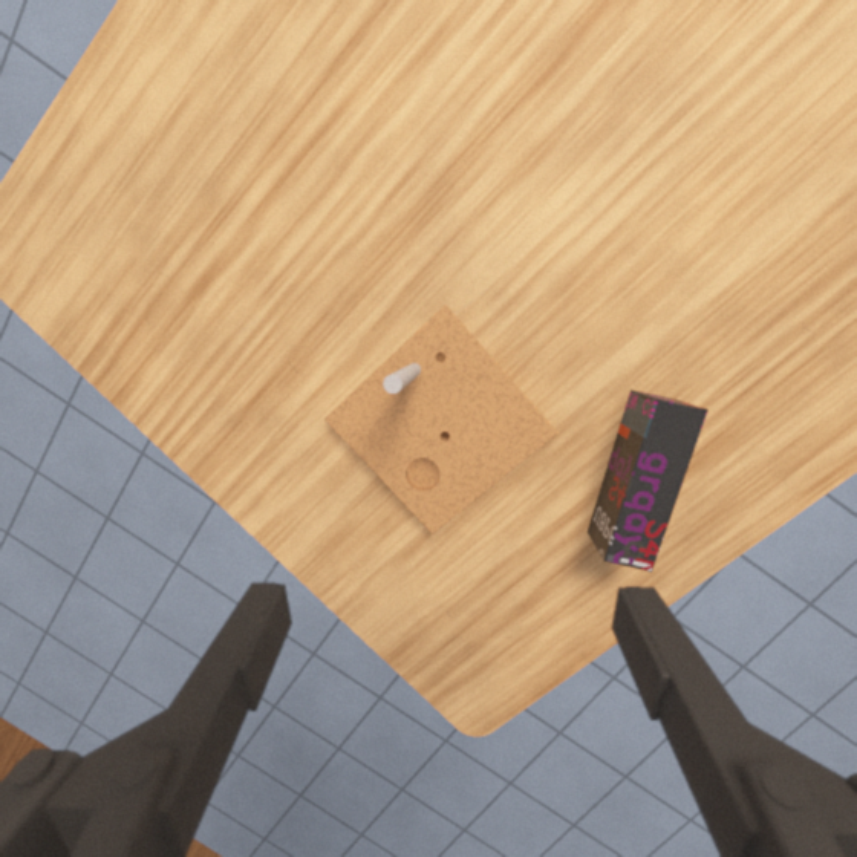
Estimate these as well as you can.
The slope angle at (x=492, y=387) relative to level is 0 degrees.
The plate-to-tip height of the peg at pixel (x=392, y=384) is 0.069 m.
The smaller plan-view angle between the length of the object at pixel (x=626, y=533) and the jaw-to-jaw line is 78 degrees.
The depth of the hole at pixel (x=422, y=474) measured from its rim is 0.005 m.
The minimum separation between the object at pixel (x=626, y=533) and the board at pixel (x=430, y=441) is 0.033 m.
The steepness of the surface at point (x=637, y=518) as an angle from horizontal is 0 degrees.
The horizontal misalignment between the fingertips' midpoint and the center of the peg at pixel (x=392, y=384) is 0.047 m.
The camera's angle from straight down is 13 degrees.
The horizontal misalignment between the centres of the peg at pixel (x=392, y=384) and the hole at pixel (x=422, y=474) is 0.060 m.
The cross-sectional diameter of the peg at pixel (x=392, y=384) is 0.008 m.
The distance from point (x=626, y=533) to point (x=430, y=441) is 0.112 m.
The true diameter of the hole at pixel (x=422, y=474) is 0.020 m.
